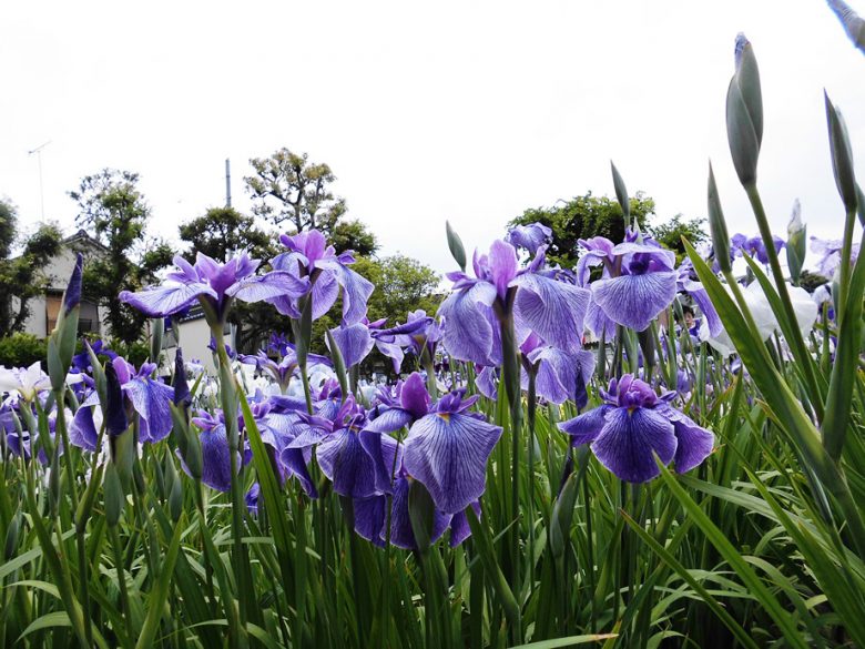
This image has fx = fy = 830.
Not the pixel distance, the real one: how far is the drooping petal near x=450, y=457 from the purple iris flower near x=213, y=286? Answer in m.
0.281 m
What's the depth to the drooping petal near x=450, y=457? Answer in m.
0.626 m
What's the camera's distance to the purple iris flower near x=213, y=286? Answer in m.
0.750 m
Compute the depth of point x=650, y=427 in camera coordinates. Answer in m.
0.714 m
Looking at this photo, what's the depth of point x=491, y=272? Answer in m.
0.699 m
